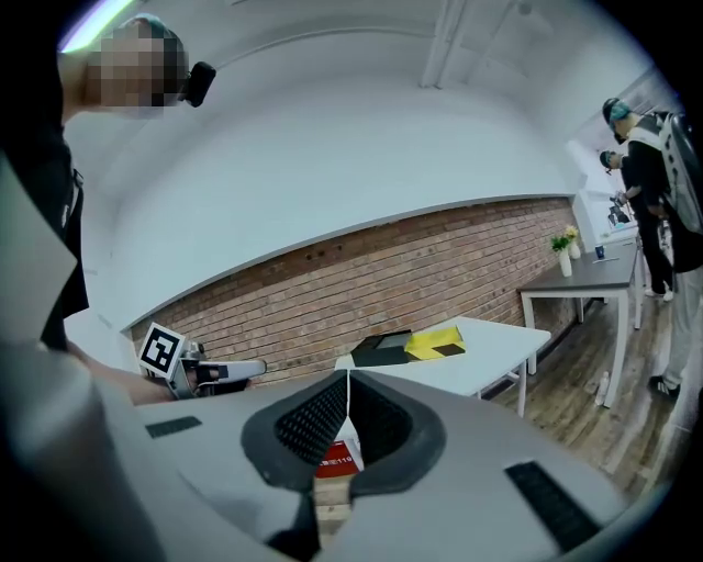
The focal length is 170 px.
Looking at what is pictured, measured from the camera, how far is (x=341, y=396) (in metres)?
0.096

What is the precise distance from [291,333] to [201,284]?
2.141 feet

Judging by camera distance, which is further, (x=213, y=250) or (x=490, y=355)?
(x=213, y=250)

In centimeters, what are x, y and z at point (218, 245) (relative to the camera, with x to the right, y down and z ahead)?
(-79.0, -23.7, 80.7)

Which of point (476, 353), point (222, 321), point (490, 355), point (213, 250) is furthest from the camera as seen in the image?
point (222, 321)

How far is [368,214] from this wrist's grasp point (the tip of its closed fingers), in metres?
0.848

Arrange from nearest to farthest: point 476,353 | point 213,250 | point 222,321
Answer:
point 476,353, point 213,250, point 222,321

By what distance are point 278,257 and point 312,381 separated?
987 millimetres

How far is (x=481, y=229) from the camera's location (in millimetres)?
965

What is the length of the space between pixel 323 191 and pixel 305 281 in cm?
51.8

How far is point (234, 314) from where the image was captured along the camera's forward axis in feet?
3.033

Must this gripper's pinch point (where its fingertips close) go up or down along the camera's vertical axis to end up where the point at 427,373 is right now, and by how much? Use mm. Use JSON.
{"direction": "down", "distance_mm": 239}

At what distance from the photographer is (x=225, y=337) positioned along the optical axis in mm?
912

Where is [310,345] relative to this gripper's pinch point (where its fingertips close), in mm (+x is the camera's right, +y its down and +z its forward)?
(-237, 293, 808)

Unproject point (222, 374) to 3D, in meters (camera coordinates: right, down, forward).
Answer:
(-0.182, 0.125, 0.181)

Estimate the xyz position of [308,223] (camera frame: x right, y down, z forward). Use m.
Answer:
(-0.233, -0.326, 0.825)

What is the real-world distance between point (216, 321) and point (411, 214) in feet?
4.599

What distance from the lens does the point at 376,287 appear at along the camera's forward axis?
0.941 m

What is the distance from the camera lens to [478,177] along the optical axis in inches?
33.82

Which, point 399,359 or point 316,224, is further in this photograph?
point 316,224

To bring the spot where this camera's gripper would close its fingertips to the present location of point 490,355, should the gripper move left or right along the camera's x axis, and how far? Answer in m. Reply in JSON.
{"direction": "right", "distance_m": 0.452}

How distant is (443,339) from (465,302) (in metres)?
0.406

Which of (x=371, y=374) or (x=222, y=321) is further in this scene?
(x=222, y=321)

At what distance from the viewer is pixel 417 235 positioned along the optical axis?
962 mm

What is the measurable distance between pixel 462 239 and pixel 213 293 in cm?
170.4

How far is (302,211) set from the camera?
82.7cm

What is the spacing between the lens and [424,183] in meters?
0.851
